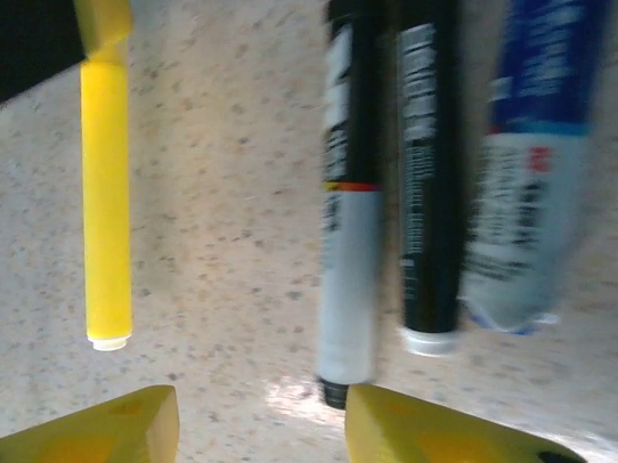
Query: In OpenGL-style texture coordinates with v = 0 at the bottom of the image, which has the greater v, the blue pen seen at 529,135 or the white-and-black pen seen at 350,214?
Result: the blue pen
Query: Approaching the yellow pen seen at 106,192 to sweep it over to the black pen seen at 427,169: come at it from the right or left, in camera terms?
Result: left
Query: If both were the same real size, which would look smaller in the photo: the blue pen seen at 529,135 or the yellow pen seen at 106,192?
Result: the yellow pen
Query: If the image is given a quarter turn clockwise, would the blue pen seen at 529,135 end up above or below the black pen seen at 427,169?
Result: below
Query: Pushing the yellow pen seen at 106,192 from its left side in the image, would it travel toward the edge or the middle of the photo?
Result: the middle
Query: With a barrier placed midway between the white-and-black pen seen at 350,214 and the blue pen seen at 529,135, which side of it in the image, right or left, would the arm reach to grab the blue pen seen at 529,135?
Result: right
